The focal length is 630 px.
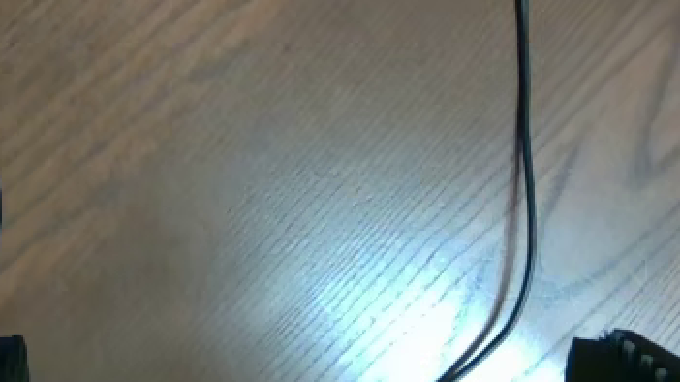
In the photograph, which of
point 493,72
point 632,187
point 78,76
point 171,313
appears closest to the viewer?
point 78,76

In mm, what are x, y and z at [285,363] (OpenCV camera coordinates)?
(-31, 94, 354)

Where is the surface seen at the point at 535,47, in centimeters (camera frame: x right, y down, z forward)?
(11.2, -8.3, 36.5)

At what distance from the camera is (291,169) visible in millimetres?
341

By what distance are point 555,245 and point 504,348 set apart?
0.067m

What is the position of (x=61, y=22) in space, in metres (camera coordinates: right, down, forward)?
(-0.141, -0.085, 0.304)

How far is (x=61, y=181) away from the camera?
1.031 feet

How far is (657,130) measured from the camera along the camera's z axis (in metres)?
0.389

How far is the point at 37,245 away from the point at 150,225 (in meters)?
0.057

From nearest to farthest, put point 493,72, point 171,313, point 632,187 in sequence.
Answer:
point 171,313, point 493,72, point 632,187

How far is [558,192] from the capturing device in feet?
1.243

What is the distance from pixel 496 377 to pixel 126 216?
23.2 cm

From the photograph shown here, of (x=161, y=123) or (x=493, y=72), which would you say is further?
(x=493, y=72)

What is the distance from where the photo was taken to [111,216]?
0.322m

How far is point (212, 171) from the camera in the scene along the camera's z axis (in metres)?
0.331

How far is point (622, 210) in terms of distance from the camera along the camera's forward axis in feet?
1.280

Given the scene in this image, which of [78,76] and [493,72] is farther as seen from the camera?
[493,72]

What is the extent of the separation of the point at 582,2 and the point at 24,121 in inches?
12.43

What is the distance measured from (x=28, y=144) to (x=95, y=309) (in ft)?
0.302

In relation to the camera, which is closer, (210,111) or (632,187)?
(210,111)

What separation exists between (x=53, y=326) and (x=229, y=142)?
0.132 meters

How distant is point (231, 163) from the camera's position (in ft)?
1.093

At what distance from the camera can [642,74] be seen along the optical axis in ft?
1.254
